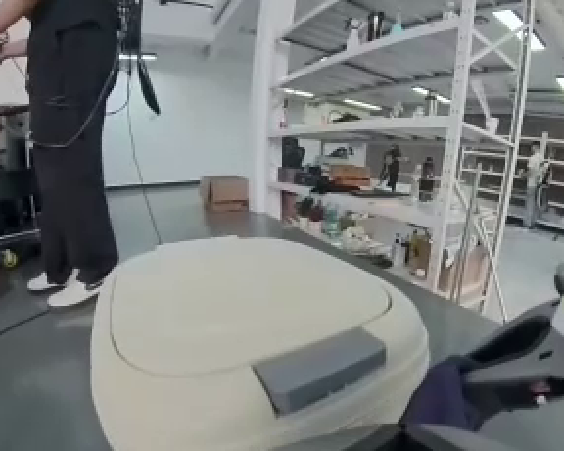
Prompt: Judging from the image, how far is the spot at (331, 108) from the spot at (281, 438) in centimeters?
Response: The estimated distance from the spot at (281, 438) to the spot at (331, 108) is 225.6cm.

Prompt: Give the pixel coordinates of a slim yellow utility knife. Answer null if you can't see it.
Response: null

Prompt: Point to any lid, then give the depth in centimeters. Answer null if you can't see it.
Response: (230, 330), 16.4cm

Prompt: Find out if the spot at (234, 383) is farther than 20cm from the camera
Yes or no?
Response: no

